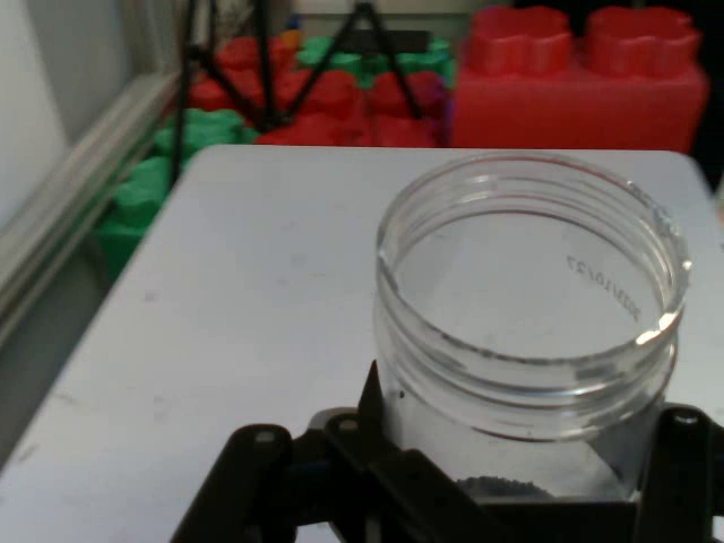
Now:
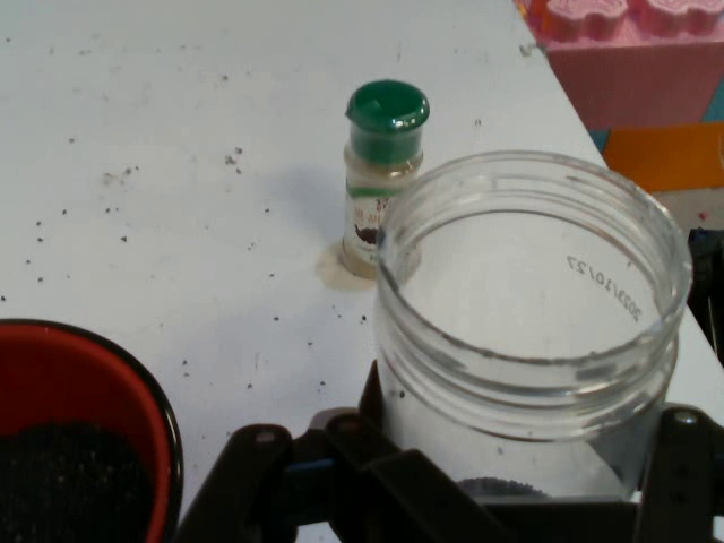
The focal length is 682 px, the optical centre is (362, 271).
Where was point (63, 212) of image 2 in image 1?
hidden
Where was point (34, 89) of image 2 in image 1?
[341, 326]
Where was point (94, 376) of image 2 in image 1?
out of view
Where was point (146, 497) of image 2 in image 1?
out of view
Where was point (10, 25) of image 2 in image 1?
[320, 262]
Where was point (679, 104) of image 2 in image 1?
out of view
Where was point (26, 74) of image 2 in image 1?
[335, 310]
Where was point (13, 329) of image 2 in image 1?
out of view
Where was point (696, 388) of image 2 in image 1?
out of view
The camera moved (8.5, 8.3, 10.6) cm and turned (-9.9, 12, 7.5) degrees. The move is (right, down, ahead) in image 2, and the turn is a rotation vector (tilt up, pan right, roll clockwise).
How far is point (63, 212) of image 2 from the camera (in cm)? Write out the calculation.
Same point in image 1: hidden, so can't triangulate
Depth ≈ 40.4 cm
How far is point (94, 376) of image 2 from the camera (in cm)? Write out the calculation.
Same point in image 1: out of view, so can't triangulate
Depth ≈ 27.3 cm
